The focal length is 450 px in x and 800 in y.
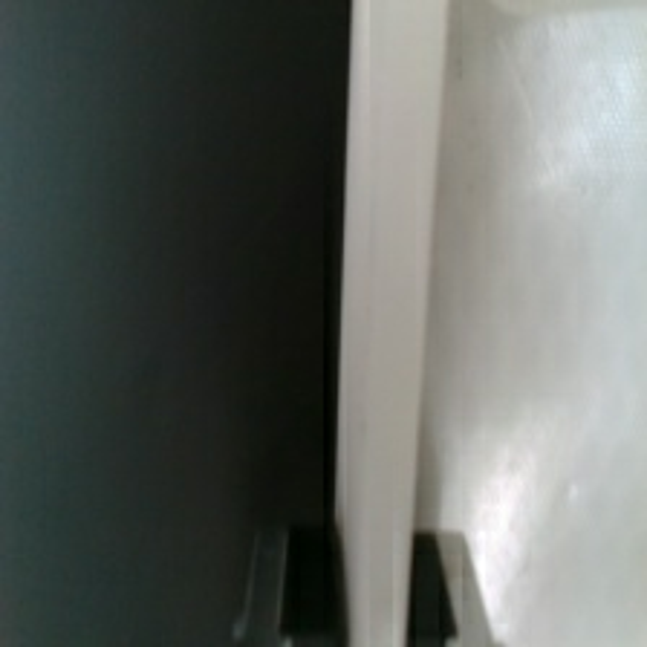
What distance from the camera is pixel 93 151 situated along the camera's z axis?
9.4 cm

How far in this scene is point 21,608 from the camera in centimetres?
11.6

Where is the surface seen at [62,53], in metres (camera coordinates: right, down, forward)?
(-0.053, -0.030, 0.091)

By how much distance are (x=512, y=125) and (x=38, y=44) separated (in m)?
0.103

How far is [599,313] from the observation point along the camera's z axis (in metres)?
0.114

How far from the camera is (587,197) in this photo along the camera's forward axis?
111 mm

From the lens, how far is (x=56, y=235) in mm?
98

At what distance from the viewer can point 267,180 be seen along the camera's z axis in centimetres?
9.5

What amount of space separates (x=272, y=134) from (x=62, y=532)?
0.076 metres

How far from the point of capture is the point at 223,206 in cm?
9.6

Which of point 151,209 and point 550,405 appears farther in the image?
point 550,405

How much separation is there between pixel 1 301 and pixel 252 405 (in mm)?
57

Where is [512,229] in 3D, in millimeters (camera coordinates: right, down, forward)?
(45, -12, 112)

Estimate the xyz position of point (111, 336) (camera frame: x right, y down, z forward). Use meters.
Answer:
(-0.048, 0.002, 0.102)

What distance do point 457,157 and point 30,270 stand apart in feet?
0.321

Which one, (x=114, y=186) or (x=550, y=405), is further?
(x=550, y=405)

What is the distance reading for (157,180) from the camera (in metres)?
0.095

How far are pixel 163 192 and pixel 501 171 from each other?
0.078 m

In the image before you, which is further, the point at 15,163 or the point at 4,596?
the point at 4,596

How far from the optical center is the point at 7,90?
0.304 feet

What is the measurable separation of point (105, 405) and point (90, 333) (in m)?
0.010
